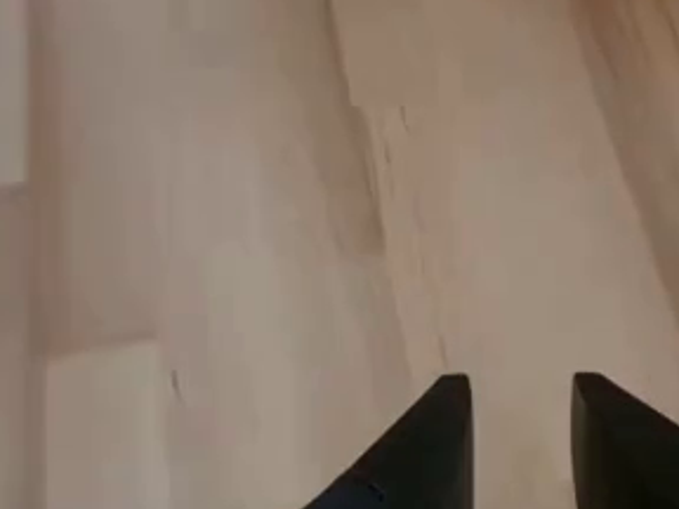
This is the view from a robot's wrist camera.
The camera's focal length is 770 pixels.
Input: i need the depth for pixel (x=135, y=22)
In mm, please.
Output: Maybe 373 mm.
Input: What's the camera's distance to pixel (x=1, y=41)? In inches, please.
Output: Close to 14.6 in.
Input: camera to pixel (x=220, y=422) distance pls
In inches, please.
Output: Around 11.3 in.
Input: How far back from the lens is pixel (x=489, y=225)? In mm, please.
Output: I'd say 318 mm.
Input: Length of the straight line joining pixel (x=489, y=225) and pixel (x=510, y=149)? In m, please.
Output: roughly 0.040 m
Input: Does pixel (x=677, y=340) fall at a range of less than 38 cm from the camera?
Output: yes
